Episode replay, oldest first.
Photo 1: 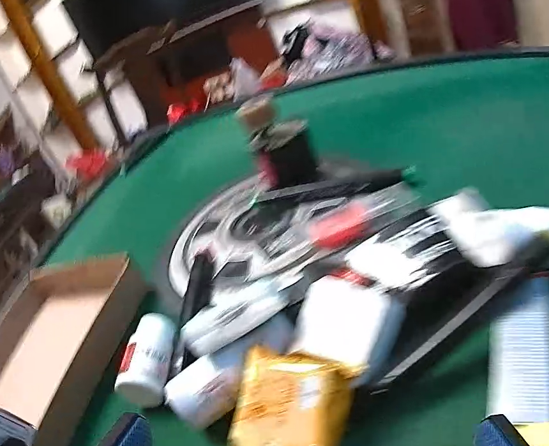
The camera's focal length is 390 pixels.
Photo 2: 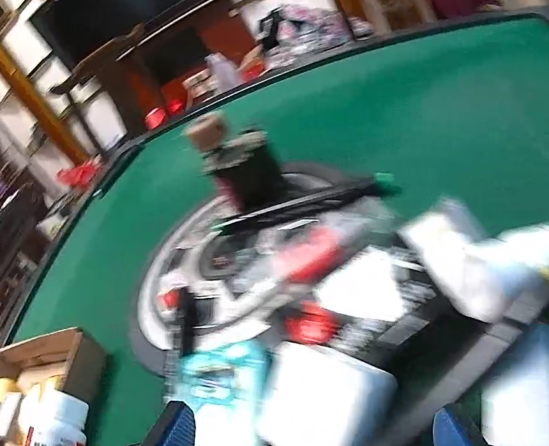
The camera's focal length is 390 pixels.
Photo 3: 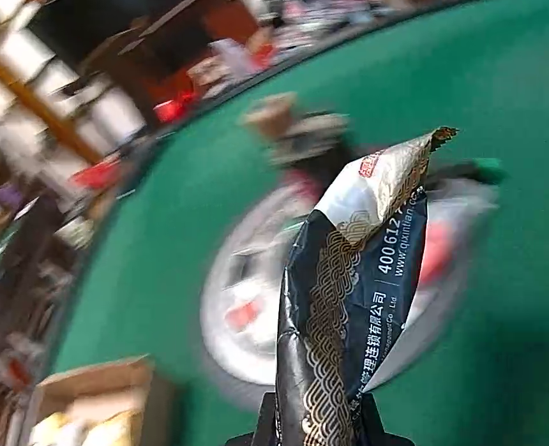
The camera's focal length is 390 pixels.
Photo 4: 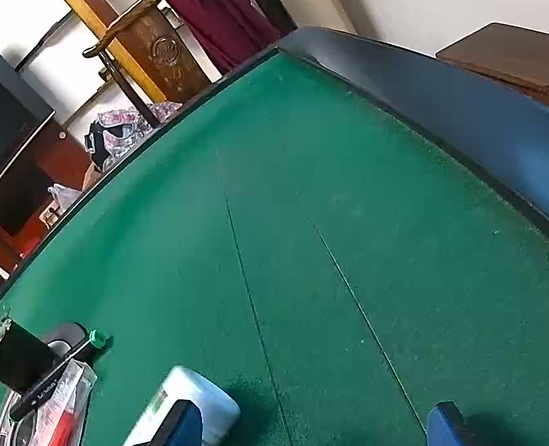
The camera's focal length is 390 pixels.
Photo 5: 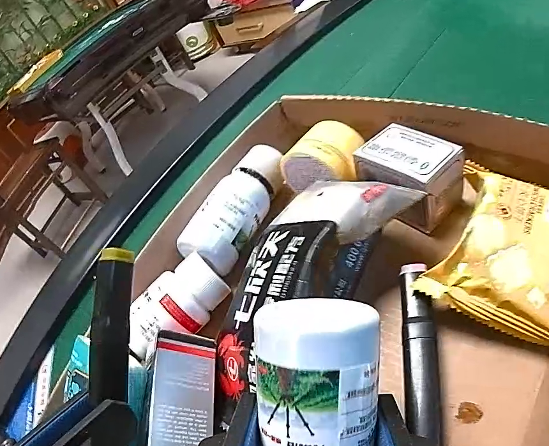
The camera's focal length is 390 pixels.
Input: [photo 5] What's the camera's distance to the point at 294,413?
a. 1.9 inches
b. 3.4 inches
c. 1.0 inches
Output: b. 3.4 inches
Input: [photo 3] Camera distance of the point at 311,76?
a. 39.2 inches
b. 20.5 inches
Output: b. 20.5 inches
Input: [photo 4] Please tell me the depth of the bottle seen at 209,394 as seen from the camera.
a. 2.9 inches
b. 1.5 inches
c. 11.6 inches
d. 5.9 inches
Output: d. 5.9 inches
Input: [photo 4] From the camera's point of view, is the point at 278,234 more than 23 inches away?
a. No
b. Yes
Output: a. No
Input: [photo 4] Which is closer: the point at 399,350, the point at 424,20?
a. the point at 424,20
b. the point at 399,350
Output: b. the point at 399,350
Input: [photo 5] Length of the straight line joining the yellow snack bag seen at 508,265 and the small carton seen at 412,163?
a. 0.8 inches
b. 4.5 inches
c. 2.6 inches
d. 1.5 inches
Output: c. 2.6 inches
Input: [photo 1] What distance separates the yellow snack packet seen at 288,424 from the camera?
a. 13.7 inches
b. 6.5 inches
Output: b. 6.5 inches
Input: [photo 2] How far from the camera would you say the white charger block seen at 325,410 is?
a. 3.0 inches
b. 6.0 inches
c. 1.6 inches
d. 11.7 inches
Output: b. 6.0 inches
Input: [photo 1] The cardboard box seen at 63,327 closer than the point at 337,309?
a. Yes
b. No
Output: b. No
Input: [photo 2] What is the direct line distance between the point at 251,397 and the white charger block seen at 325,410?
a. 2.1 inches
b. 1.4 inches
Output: a. 2.1 inches
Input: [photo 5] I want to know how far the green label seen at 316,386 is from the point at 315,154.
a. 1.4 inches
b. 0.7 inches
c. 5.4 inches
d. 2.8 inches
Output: c. 5.4 inches
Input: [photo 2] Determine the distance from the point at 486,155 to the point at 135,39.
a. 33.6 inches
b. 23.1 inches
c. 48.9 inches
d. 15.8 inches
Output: c. 48.9 inches
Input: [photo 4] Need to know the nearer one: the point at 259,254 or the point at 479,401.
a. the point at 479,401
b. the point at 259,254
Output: a. the point at 479,401
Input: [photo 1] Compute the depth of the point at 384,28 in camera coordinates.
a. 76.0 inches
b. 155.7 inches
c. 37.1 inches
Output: a. 76.0 inches
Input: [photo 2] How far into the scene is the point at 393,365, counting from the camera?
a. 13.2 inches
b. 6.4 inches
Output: b. 6.4 inches
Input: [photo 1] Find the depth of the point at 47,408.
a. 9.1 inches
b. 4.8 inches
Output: a. 9.1 inches
